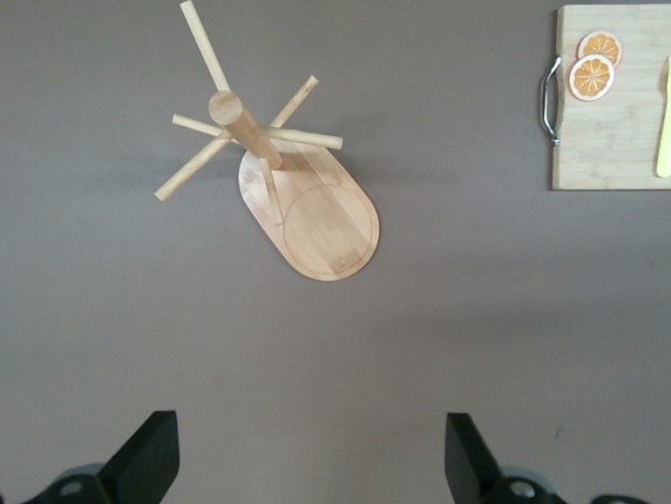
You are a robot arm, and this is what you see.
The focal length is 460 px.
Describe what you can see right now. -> I see a wooden stand with several pegs on a plain grey surface, a light wooden board with a metal handle holding two citrus slices and a pale yellow-green utensil, and two dark gripper fingers at the bottom.
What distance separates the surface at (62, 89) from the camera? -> 60.7 cm
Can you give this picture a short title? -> Wooden Rack and Citrus Slices
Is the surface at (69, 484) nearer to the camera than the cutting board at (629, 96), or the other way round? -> the surface at (69, 484)
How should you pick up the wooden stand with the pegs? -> Grip its thick central post firmly and lift it straight up, keeping clear of the thin pegs.
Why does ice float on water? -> Ice floats because water expands as it freezes, making ice less dense than liquid water.
